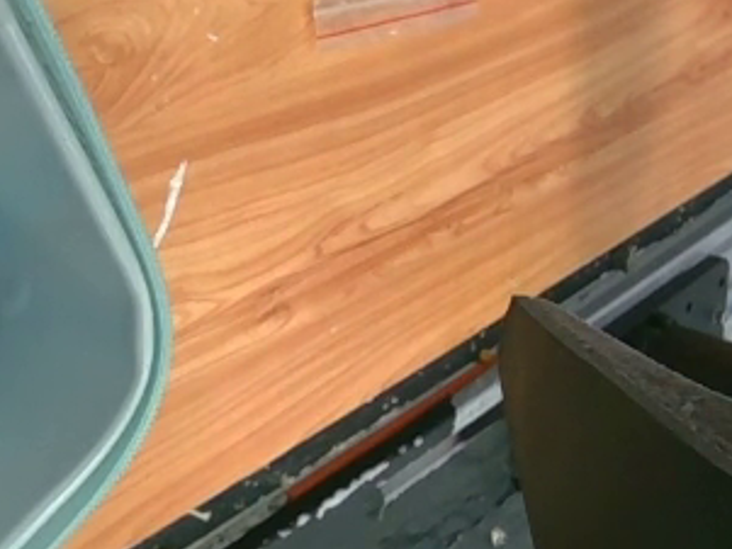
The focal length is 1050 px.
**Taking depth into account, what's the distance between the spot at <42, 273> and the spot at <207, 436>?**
approximately 13.9 cm

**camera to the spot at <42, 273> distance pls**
approximately 23.7 cm

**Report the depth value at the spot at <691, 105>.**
approximately 58.0 cm

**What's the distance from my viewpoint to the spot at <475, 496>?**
approximately 51.0 cm

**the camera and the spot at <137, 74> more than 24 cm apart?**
yes

